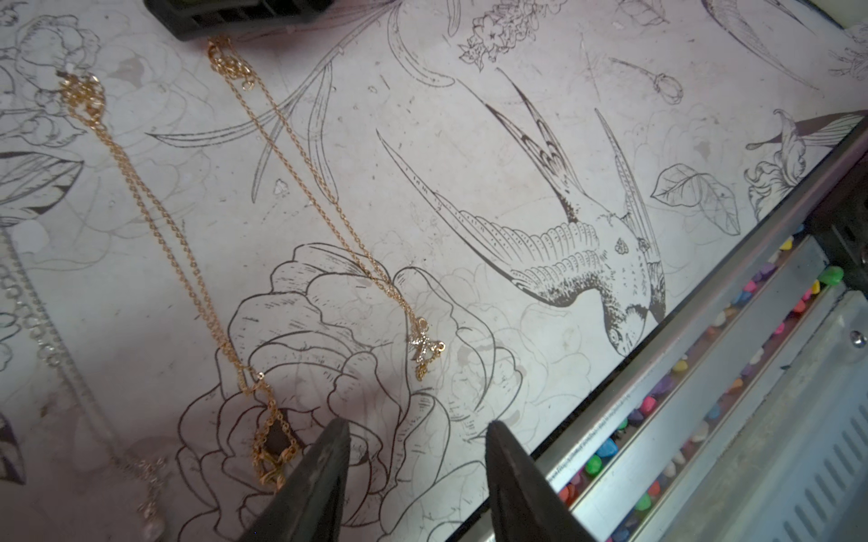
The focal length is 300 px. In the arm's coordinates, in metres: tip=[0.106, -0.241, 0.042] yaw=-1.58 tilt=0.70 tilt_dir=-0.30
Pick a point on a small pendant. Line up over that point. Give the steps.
Small pendant: pixel (425, 345)
Where the gripper would land: (400, 408)
Error right in the picture ≈ 0.011 m
Error up in the picture ≈ 0.024 m
Picture right, in the arm's axes = (cos(yaw), sin(yaw)) = (cos(-1.58), sin(-1.58)) = (-0.009, -1.000)
Picture up, in the arm's axes = (-sin(yaw), cos(yaw)) = (1.000, -0.009)
Move = error right × picture right + error up × picture up = 0.011 × (-0.009, -1.000) + 0.024 × (1.000, -0.009) = (0.024, -0.011) m
Target = tip + move = (0.106, -0.241) + (0.024, -0.011) = (0.130, -0.252) m
Distance to move = √(0.024² + (-0.011)²) = 0.026 m
Lined up before moving (within 0.02 m)? 0.026 ≥ 0.02, so no
